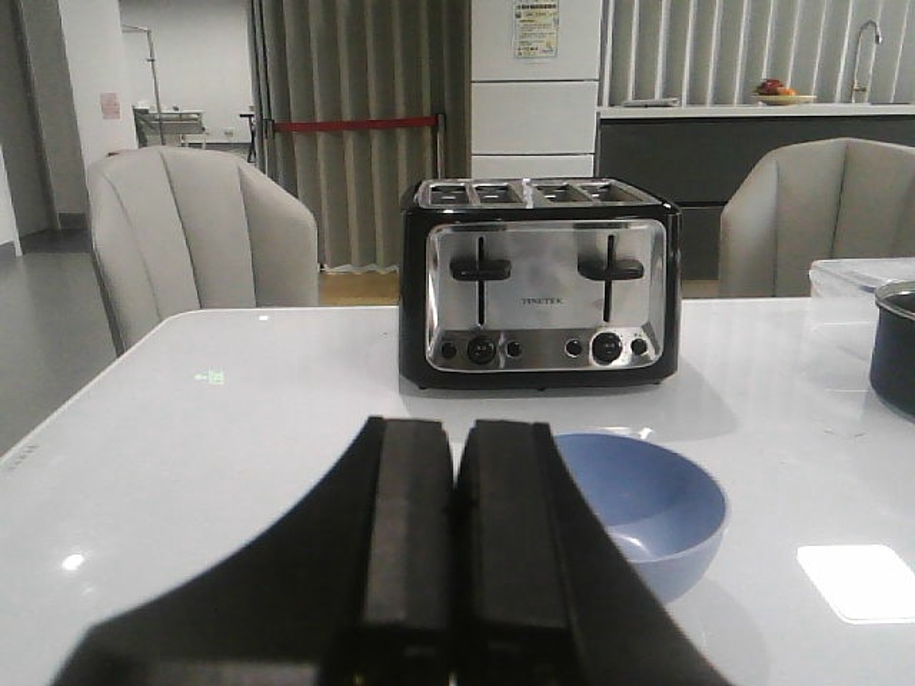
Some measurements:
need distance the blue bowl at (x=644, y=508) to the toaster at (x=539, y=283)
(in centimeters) 24.3 centimeters
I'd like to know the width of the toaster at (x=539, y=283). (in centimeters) 25.3 centimeters
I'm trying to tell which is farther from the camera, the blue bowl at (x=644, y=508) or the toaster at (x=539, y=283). the toaster
